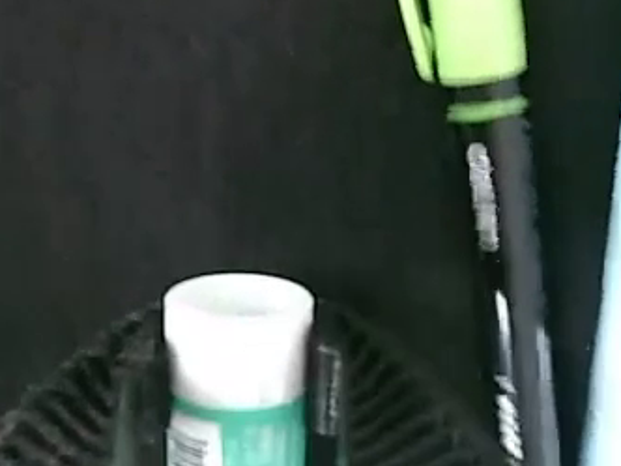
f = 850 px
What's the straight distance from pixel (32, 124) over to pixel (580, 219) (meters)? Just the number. 0.088
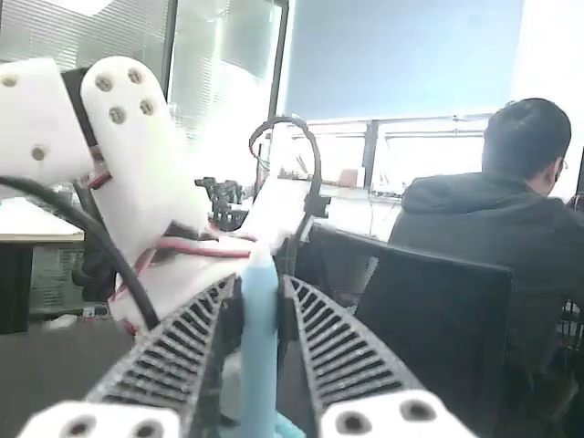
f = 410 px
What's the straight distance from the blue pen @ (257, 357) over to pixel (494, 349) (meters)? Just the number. 0.700
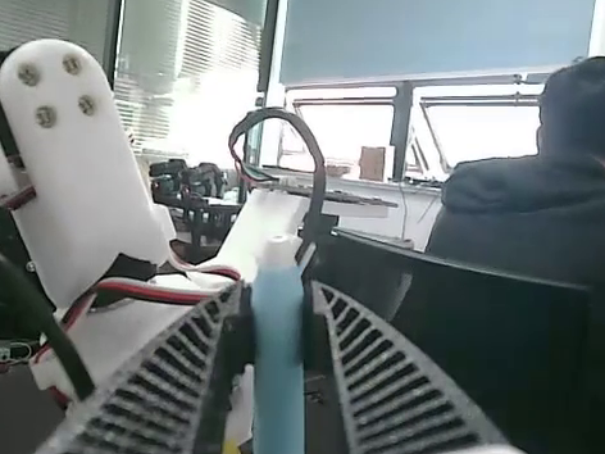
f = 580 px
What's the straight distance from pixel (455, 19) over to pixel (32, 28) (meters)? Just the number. 1.968
